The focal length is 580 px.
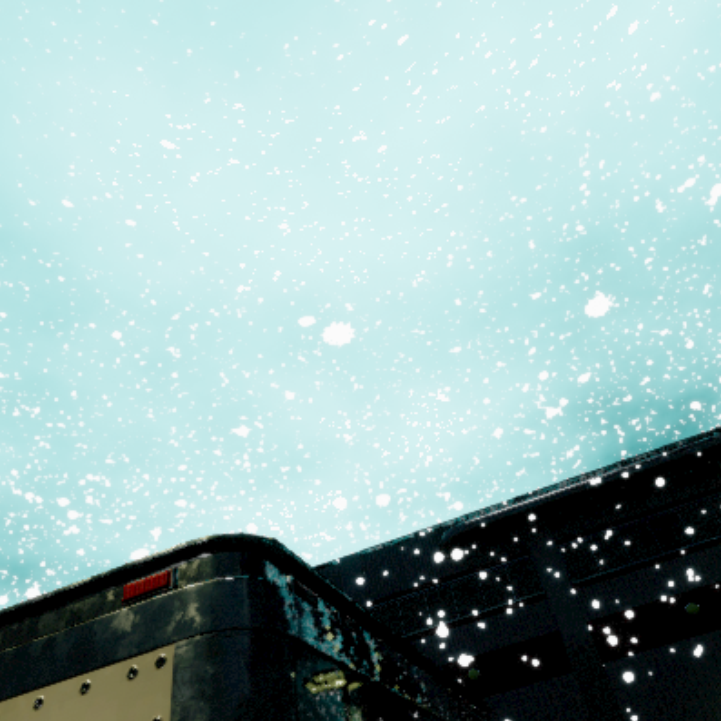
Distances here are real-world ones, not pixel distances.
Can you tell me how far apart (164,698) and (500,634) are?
22.2 metres

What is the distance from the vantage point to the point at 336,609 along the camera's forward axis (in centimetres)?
169

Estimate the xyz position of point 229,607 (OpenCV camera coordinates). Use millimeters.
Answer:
(-277, 543, 1212)

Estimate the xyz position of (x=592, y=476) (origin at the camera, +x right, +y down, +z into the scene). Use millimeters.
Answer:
(9139, 4756, 21647)

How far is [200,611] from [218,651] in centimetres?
10

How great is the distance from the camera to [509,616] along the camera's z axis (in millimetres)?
20524

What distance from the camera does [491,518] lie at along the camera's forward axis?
72.1 ft

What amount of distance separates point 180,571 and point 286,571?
0.88ft

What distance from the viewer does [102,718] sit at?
1.15 meters

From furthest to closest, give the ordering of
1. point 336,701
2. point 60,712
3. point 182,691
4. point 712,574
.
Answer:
point 712,574 → point 336,701 → point 60,712 → point 182,691

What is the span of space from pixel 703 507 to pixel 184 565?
23831 mm

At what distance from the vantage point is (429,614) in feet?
71.8

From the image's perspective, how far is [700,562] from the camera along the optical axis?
19112 millimetres

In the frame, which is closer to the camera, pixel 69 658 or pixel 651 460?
pixel 69 658

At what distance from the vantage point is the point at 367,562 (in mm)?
24380

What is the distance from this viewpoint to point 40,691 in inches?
49.2

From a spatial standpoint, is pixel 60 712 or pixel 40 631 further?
pixel 40 631

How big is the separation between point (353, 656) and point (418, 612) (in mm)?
22829

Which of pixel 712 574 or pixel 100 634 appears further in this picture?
pixel 712 574

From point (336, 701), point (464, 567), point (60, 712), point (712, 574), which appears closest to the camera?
point (60, 712)

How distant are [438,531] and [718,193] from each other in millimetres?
20102

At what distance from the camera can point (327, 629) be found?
145 centimetres

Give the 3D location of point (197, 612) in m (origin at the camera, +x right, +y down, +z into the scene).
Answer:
(-0.34, 0.55, 1.21)
